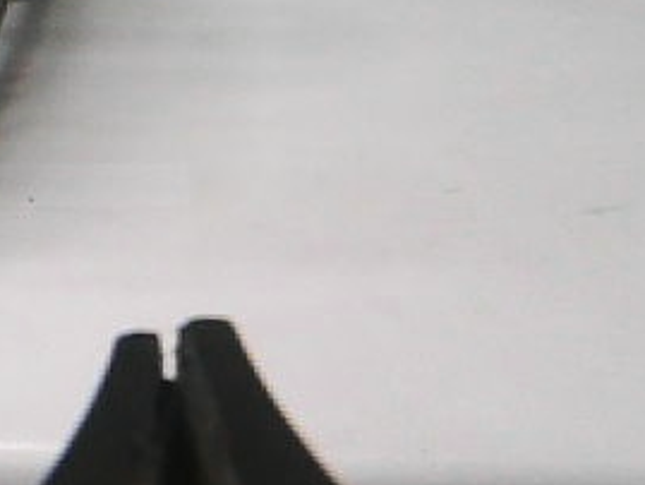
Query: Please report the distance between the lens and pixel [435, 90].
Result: About 50.5 cm
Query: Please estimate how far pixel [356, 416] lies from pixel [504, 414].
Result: About 4.3 cm
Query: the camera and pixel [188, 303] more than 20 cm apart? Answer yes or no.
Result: Yes
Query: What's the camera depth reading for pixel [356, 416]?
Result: About 35.6 cm
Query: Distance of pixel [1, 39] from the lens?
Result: About 53.5 cm
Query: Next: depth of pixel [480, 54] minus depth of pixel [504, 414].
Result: About 17.0 cm
